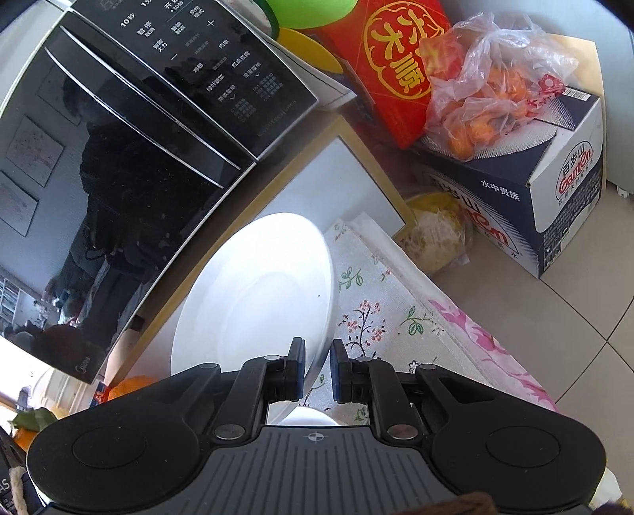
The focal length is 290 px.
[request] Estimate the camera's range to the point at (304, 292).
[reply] The depth is 172 millimeters.
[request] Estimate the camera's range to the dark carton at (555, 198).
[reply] The depth is 296 millimeters.
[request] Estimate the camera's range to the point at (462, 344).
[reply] The depth is 171 millimeters.
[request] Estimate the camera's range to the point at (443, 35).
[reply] The depth is 298 millimeters.
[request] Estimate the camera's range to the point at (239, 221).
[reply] The depth is 308 millimeters.
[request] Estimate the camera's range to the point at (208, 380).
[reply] The depth is 78 millimeters.
